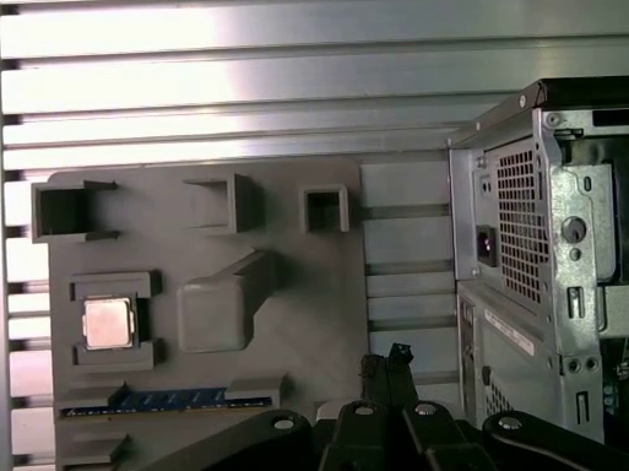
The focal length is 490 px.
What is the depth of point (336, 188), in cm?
30.4
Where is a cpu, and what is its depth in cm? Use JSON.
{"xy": [107, 321], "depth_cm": 32.3}
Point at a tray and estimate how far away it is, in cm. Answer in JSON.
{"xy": [334, 291], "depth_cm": 34.2}
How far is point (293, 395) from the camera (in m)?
0.337
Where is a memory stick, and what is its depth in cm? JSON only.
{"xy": [174, 401], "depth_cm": 32.0}
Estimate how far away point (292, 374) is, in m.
0.338
